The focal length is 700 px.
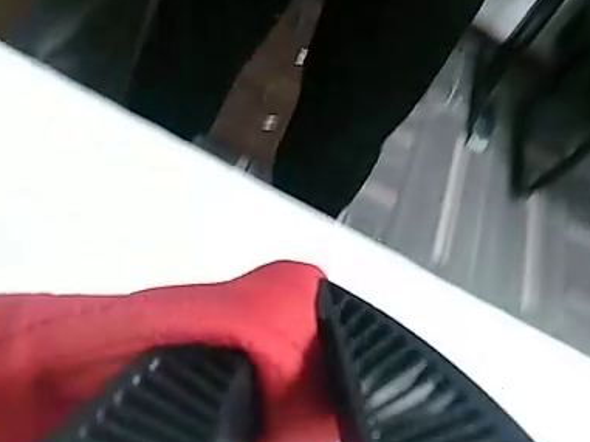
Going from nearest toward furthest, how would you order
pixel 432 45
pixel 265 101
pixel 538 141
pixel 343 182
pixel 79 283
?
pixel 79 283, pixel 432 45, pixel 343 182, pixel 265 101, pixel 538 141

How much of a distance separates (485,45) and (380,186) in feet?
2.674

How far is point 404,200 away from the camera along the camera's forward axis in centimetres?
157.3

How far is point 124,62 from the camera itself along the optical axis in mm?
1546

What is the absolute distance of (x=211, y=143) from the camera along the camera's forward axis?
58.10 inches

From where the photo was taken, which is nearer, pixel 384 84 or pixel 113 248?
pixel 113 248

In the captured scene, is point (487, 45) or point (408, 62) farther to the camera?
point (487, 45)

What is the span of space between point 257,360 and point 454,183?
1615 millimetres

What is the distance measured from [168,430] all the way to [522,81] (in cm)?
215.9

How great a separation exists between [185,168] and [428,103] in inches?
56.24

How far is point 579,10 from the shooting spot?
5.886 ft

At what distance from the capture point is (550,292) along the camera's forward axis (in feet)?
5.171

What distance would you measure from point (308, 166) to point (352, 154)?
0.073 m

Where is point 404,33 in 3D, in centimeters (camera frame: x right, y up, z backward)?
(12.4, 21.1, -77.2)

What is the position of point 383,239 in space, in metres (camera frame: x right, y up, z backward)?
(0.188, -0.040, -1.481)

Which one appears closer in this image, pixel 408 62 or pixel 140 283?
pixel 140 283

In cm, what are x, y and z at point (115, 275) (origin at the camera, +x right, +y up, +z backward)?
(-10.9, -3.3, -43.6)

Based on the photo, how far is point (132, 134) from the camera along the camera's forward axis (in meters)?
0.507

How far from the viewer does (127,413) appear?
99 millimetres

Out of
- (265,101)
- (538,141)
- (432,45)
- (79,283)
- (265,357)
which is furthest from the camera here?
(538,141)

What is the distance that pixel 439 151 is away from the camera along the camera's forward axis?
5.673 ft

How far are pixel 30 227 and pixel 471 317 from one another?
309 mm

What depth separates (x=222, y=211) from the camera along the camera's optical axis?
495 millimetres
